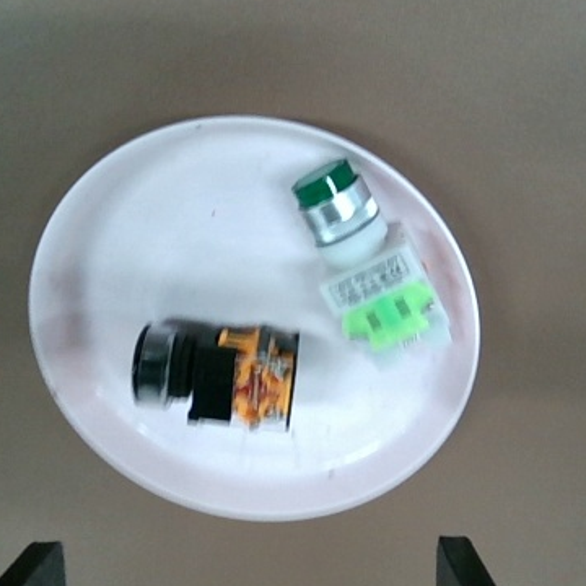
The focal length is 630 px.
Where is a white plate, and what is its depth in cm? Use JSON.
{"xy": [183, 227], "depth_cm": 25.9}
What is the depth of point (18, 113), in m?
0.246
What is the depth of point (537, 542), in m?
0.319
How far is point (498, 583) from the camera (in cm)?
33.3
